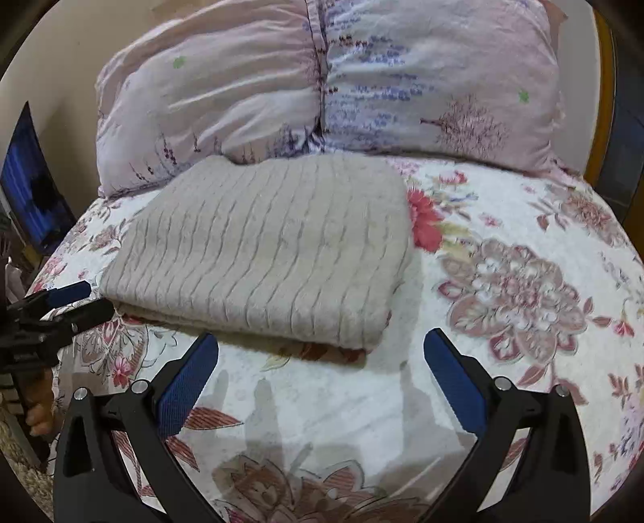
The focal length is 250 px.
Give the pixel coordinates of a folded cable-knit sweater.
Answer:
[262,250]

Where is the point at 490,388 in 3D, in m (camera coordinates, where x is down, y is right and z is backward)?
(0.041, 0.058, -0.061)

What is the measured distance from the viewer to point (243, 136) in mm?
294

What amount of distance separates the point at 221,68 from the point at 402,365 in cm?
38.8

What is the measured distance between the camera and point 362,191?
195mm

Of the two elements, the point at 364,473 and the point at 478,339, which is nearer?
the point at 364,473

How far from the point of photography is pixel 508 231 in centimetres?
19.5

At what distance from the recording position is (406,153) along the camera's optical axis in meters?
0.32

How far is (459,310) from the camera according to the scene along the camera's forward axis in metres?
0.15

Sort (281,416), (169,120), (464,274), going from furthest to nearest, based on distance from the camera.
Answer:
(169,120), (464,274), (281,416)

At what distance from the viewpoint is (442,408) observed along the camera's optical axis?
0.12 meters

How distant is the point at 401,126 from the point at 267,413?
1.144 ft

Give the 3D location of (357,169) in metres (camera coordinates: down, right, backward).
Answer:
(-0.094, 0.038, -0.224)

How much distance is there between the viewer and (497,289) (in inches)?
6.23

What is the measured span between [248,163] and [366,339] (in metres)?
0.30

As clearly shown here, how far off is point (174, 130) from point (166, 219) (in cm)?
19.4

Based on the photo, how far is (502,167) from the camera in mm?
280

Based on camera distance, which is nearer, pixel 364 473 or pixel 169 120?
pixel 364 473
